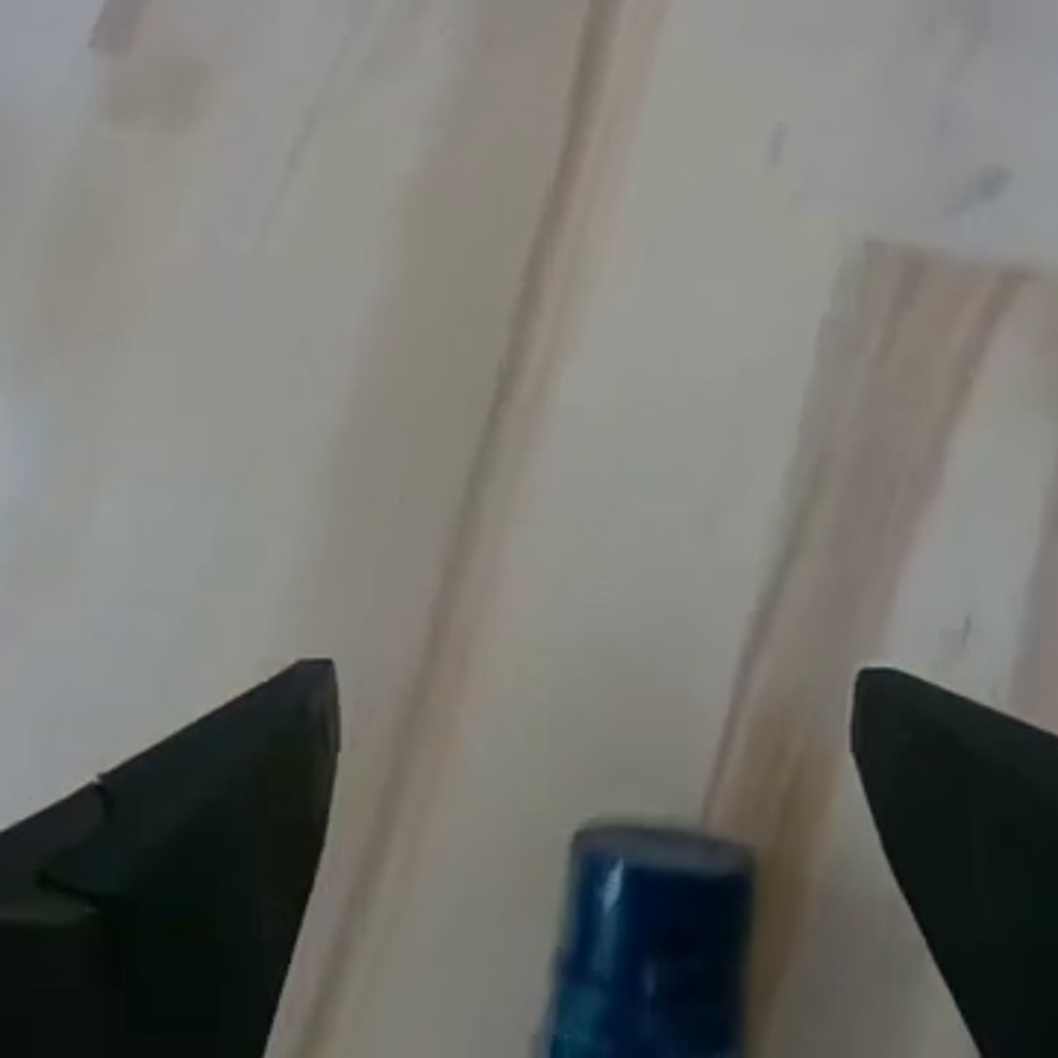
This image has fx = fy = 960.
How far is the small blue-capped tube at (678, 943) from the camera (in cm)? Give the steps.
True span ≈ 2.8 cm
Opposite edges: (562, 937), (747, 948)
Span in pixels = √((747 − 562)² + (948 − 937)²) = 185 px
Depth = focal length × true span / span in pixels = 960 × 2.8 / 185 = 14.5 cm
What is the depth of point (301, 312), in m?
0.194
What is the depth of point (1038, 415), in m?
0.165
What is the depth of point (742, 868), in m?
0.146
